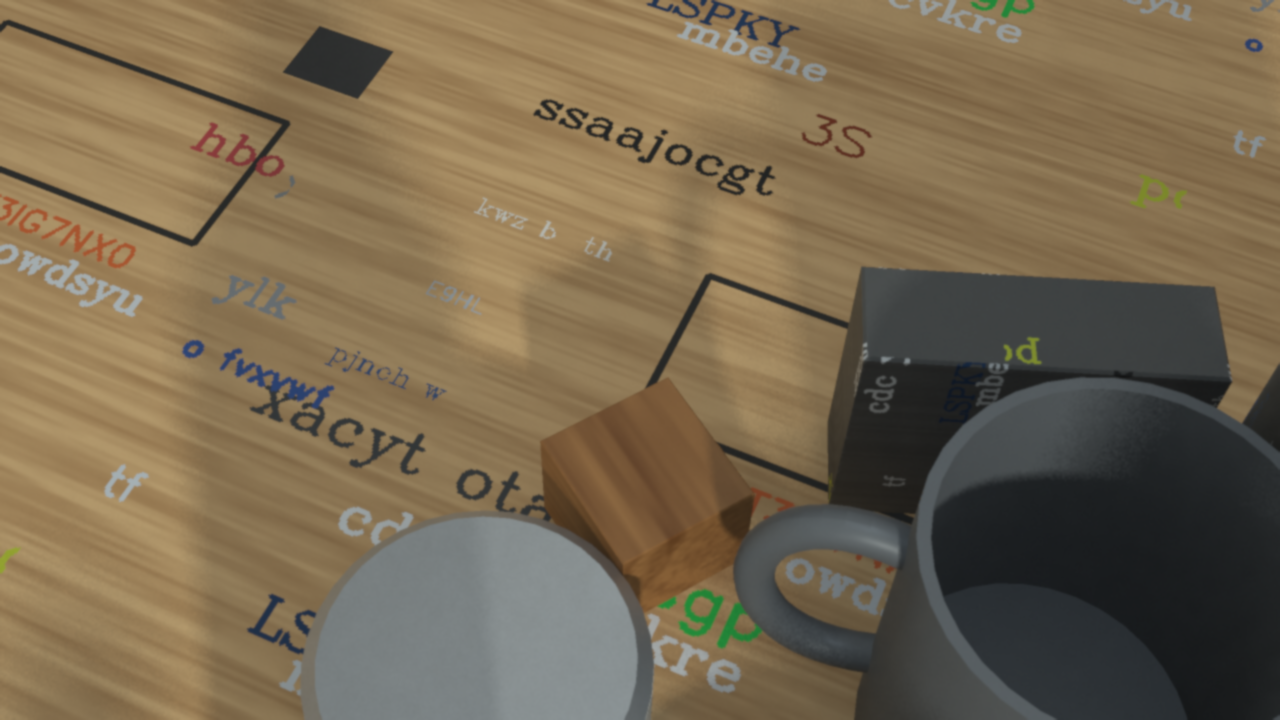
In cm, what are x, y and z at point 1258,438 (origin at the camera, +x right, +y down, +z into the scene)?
(13.4, 1.7, 34.4)

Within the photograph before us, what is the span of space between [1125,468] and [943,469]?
61 mm

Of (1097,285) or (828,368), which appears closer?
(1097,285)

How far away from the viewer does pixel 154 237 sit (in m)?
0.496

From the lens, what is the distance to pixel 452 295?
0.485 metres

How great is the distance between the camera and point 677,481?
409 mm

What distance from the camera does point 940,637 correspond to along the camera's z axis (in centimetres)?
32.0

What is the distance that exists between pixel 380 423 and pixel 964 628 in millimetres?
173

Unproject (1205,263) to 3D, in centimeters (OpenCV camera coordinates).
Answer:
(17.7, -3.0, 49.8)

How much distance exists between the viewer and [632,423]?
418 mm

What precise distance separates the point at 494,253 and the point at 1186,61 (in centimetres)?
24.9

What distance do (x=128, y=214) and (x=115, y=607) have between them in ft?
0.449

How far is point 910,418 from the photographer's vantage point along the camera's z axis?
40.4 centimetres

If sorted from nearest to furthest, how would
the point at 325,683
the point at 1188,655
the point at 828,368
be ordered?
the point at 325,683 → the point at 1188,655 → the point at 828,368

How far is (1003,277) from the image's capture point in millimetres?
398

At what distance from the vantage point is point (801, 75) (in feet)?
1.773

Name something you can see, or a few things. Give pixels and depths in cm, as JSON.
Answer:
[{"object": "block", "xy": [648, 492], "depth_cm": 40.7}]

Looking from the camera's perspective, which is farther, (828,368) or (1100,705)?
(828,368)
